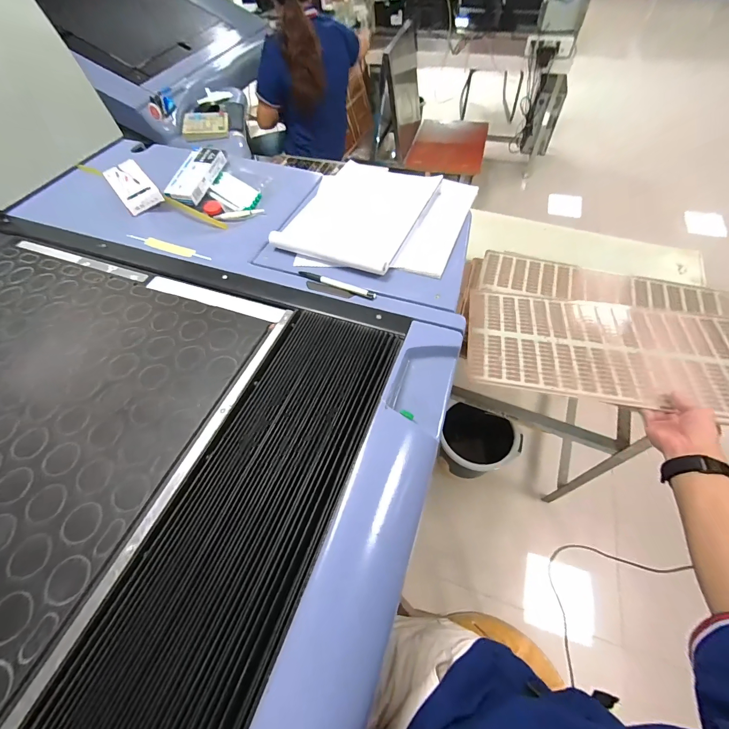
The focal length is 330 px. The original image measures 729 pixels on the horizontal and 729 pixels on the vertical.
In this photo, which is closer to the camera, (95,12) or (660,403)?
(660,403)

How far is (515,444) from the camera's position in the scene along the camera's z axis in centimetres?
106.1

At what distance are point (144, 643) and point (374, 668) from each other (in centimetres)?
21.3

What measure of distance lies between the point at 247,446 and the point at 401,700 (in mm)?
375

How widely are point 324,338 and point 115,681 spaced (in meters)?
0.401

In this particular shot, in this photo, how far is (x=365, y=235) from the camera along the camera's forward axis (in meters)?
0.593

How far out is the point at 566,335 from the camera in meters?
0.640

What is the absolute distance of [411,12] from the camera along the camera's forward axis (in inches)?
70.66

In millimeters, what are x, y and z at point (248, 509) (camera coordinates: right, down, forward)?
(-128, 160, 369)

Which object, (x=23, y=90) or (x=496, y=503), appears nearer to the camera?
(x=23, y=90)

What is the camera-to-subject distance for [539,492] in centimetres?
120.3

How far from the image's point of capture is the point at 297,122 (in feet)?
4.509

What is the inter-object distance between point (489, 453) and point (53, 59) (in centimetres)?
160.1

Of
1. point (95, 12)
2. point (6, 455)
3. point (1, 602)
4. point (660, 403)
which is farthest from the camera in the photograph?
point (95, 12)

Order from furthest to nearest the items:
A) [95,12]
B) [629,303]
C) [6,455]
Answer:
[95,12] → [629,303] → [6,455]

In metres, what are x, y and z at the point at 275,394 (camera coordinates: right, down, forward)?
(-0.119, 0.040, 0.445)

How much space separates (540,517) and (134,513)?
126.1 centimetres

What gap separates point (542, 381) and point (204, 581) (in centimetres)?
55.4

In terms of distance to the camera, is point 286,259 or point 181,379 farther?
point 286,259

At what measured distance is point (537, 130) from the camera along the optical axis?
208.0cm

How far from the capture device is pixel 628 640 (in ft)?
3.105

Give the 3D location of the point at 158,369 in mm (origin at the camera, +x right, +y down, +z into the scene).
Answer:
(-288, 7, 467)

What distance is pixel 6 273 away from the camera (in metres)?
0.604
